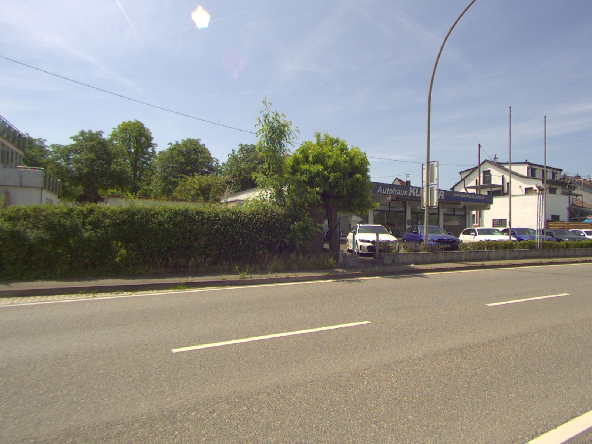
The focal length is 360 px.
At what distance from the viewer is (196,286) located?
830 centimetres

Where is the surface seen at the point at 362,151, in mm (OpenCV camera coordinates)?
(2157, -2214, 11870)

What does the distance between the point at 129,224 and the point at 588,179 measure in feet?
238

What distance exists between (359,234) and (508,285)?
285 inches

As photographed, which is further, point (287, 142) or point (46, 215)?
point (287, 142)

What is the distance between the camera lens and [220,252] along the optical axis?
10641 mm

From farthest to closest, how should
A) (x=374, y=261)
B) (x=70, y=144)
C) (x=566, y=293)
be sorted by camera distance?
(x=70, y=144), (x=374, y=261), (x=566, y=293)

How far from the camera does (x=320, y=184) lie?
1190 centimetres

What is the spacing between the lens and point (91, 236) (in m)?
9.20

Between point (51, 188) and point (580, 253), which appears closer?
point (580, 253)

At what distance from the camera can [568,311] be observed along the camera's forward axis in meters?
6.35

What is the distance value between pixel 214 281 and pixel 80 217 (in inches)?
157

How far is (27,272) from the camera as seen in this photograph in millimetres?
8811

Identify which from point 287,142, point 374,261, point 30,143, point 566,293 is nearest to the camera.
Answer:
point 566,293

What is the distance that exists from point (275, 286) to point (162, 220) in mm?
3678

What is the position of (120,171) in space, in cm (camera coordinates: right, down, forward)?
(-1857, -515, 3920)

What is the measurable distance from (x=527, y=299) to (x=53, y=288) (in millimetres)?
9864

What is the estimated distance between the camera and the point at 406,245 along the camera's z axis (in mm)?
14160

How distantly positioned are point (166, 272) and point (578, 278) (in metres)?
11.8

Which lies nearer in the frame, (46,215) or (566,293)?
(566,293)

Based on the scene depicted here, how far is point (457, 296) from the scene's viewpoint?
7.63 meters

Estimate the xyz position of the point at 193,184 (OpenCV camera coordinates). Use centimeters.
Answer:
(-784, -275, 2817)

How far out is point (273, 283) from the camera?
29.6ft
